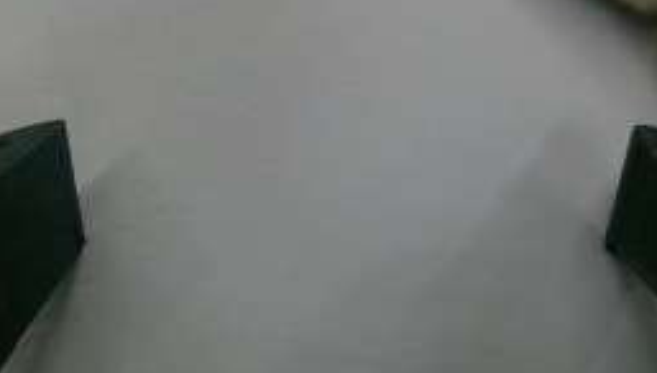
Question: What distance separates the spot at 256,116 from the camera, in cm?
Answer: Around 10.7 cm

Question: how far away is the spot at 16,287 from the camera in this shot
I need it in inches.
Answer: Around 2.8 in

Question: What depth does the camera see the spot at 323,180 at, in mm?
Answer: Around 103 mm

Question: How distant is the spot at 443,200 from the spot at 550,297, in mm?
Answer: Around 25 mm

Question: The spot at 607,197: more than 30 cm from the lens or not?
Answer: No

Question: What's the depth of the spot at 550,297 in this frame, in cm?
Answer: Around 9.8 cm

